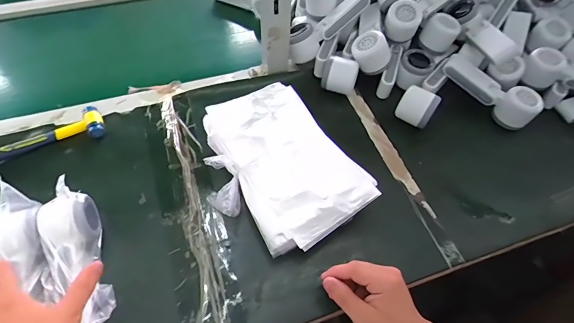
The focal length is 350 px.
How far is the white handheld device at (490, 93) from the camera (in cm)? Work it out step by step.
Edges: (442, 68), (538, 114)
Actual size ~ 18.3 cm
Size in the image = sqrt((538 - 442)**2 + (114 - 68)**2) = 106 px
Distance = focal length * actual size / size in the image = 350 * 18.3 / 106 = 60.4 cm
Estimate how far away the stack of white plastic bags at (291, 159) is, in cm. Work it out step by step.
Edges: (209, 106), (312, 247)
Actual size ~ 24.9 cm
Size in the image = sqrt((312 - 209)**2 + (247 - 106)**2) = 175 px
Distance = focal length * actual size / size in the image = 350 * 24.9 / 175 = 49.8 cm
